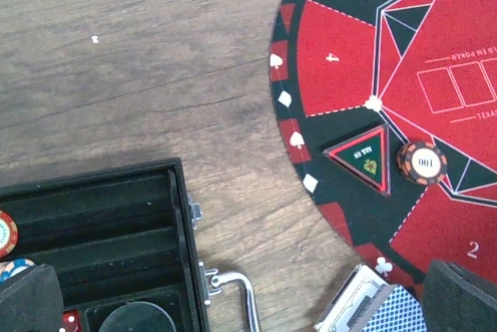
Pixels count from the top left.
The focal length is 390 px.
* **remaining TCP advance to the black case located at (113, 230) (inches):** 7.6
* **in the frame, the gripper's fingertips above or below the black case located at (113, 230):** below
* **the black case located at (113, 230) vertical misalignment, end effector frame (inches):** down: 5.1
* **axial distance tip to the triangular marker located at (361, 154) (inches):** 10.1
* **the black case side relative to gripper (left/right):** left
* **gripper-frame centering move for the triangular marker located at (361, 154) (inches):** right: 4.4, down: 3.6
